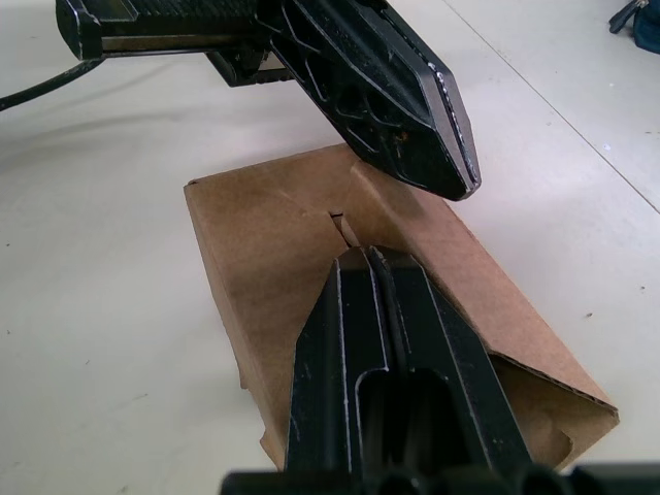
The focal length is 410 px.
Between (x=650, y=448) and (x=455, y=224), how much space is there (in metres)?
0.11

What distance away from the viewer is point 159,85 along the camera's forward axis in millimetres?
229

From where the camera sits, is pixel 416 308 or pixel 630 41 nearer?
pixel 416 308

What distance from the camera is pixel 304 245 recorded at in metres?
0.11

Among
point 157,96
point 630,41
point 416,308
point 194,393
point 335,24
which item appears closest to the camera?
point 416,308

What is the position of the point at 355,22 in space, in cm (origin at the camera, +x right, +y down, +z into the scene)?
(0.7, -5.3, 9.7)

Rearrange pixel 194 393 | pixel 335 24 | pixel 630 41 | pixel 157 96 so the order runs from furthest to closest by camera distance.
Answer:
pixel 630 41, pixel 157 96, pixel 194 393, pixel 335 24

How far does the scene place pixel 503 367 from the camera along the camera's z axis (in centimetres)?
8.4

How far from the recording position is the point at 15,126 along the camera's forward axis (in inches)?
7.91

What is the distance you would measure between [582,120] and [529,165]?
0.07 metres

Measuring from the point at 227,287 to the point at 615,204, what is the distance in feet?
0.70

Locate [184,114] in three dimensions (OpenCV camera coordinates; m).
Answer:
(-0.077, -0.068, 0.217)

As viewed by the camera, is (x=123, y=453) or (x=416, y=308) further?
(x=123, y=453)

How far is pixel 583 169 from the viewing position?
225mm

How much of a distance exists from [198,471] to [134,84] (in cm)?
20.3

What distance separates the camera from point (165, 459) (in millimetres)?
128

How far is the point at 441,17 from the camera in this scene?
0.30 metres

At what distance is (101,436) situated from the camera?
0.430 ft

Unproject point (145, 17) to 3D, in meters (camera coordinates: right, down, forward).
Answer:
(-0.042, -0.052, 0.094)

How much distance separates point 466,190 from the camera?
9.3cm

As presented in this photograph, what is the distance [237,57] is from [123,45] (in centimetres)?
3.2
